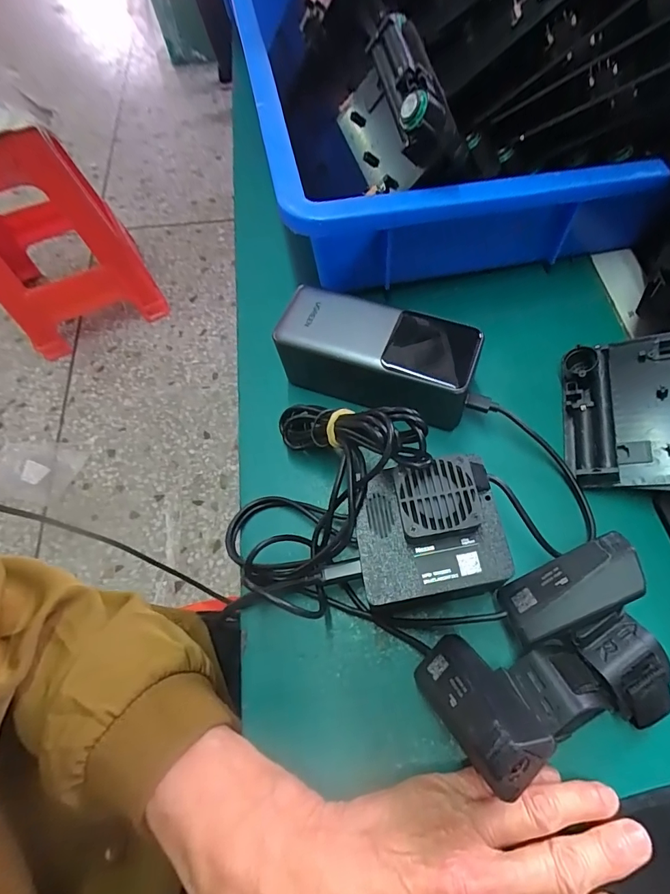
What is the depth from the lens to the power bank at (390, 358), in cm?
28.8
